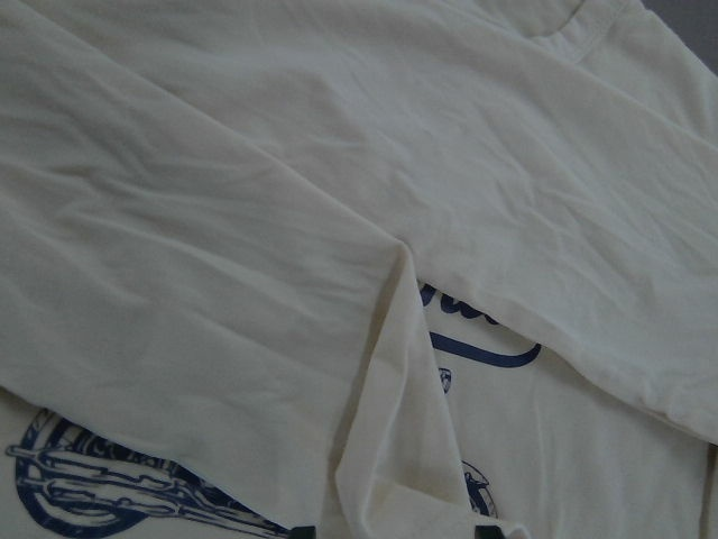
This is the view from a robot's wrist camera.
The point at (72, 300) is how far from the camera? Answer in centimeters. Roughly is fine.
About 17 centimetres
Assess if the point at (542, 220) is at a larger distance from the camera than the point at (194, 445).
Yes
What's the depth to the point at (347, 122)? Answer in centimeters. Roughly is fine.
About 22 centimetres
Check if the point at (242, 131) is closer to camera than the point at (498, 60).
Yes
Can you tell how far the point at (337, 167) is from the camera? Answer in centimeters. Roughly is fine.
About 21 centimetres
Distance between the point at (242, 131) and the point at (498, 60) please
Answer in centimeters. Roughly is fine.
About 12 centimetres
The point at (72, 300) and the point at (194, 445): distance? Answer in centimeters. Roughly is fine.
About 6 centimetres
